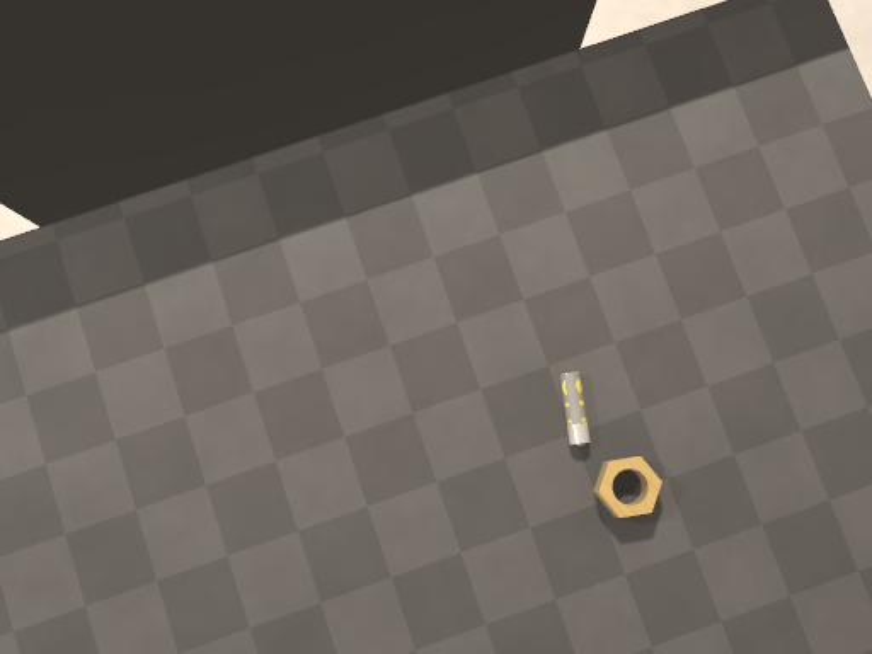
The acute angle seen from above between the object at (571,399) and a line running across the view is 83 deg.
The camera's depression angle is 81 deg.
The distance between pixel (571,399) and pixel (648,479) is 7 cm.
